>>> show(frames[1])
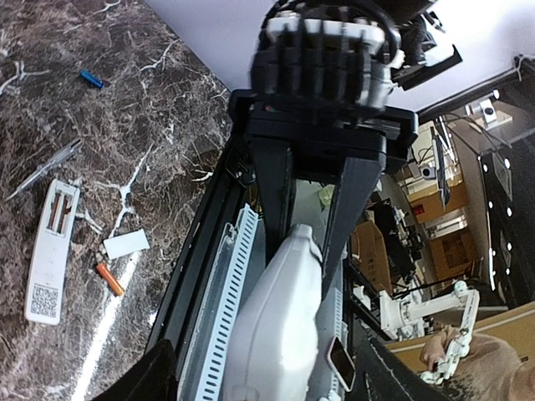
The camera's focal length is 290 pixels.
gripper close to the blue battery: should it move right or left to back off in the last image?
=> right
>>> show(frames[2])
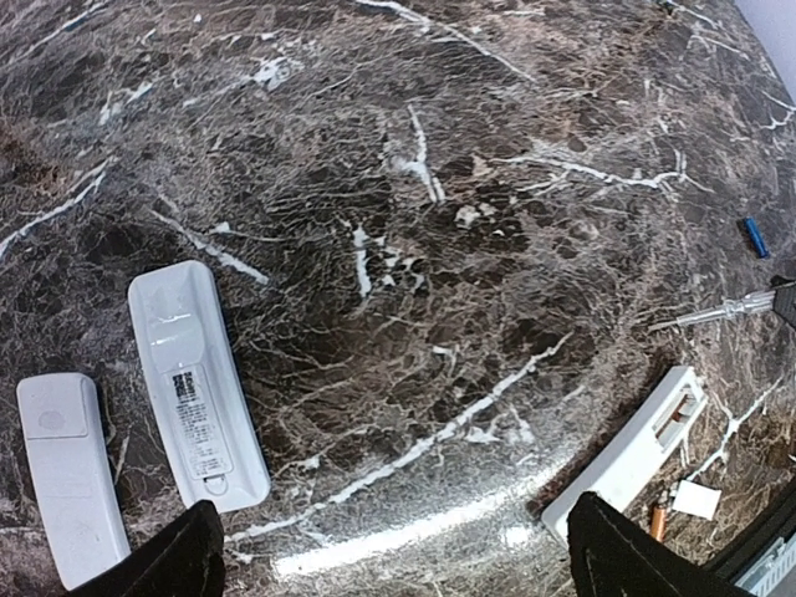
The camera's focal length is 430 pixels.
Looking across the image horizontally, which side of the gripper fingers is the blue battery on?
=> right
